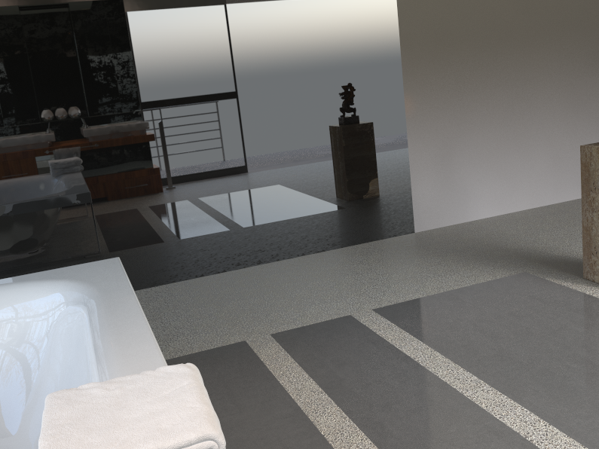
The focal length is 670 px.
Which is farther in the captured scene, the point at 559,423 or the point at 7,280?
the point at 7,280

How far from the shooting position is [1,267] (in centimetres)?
388

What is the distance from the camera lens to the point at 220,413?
2.49 metres

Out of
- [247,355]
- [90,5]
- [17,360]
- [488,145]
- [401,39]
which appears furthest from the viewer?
[488,145]

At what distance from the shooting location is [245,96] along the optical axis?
4.20 m

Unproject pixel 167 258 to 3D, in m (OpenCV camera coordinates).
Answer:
(-0.83, 0.21, 4.20)

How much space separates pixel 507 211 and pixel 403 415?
121 inches

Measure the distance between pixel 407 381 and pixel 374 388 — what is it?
0.13 meters

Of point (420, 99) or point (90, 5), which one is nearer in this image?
point (90, 5)

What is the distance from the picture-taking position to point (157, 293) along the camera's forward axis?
4.06m

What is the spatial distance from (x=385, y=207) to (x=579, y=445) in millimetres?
2774

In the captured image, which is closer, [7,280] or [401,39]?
[7,280]

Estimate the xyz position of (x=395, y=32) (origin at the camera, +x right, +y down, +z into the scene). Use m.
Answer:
(0.64, -1.29, 4.48)

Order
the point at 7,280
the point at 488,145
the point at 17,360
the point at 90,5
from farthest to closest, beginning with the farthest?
the point at 488,145 > the point at 90,5 > the point at 7,280 > the point at 17,360

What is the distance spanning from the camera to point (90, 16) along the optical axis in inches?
150

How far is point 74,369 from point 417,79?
10.4 feet

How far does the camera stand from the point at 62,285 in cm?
262

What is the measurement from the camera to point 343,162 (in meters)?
4.51

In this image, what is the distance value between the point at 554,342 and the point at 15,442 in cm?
211

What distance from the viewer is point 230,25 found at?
4098 millimetres

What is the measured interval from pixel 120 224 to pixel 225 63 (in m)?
1.17

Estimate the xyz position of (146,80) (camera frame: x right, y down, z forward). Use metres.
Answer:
(-0.91, -0.85, 3.98)

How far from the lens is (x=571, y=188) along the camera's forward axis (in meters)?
5.22
